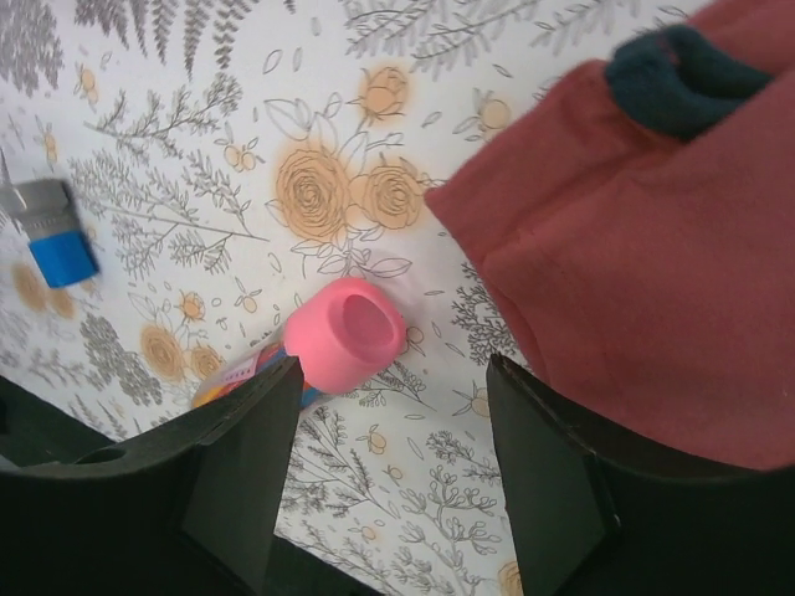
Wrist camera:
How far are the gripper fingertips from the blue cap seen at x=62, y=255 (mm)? 259 millimetres
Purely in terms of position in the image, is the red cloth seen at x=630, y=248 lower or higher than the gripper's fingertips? Higher
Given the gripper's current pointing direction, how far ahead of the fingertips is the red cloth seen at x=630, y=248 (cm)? 2.7 centimetres
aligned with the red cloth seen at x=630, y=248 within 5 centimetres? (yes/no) No
